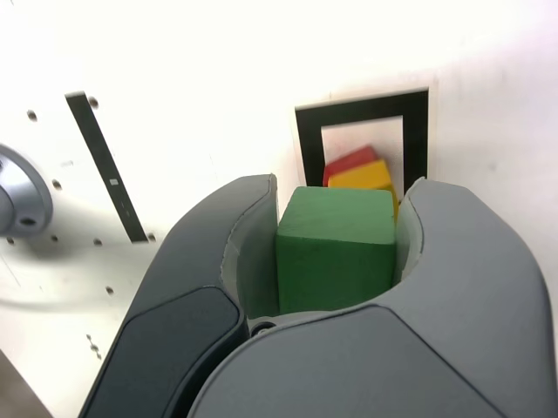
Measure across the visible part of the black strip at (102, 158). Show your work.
True size ≈ 14.8 cm
Opposite edges: (74, 93), (138, 241)
Size in the image = sqrt((138 - 74)^2 + (241 - 93)^2) = 161 px
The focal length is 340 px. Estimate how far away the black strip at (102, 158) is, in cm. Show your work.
Distance from the camera = focal length * true size / size in the image = 340 * 14.8 / 161 = 31.3 cm
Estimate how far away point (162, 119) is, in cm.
28.3
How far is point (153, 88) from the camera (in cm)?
27.1
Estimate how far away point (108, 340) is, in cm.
43.5
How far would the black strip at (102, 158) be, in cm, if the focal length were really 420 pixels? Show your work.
Distance from the camera = focal length * true size / size in the image = 420 * 14.8 / 161 = 38.6 cm
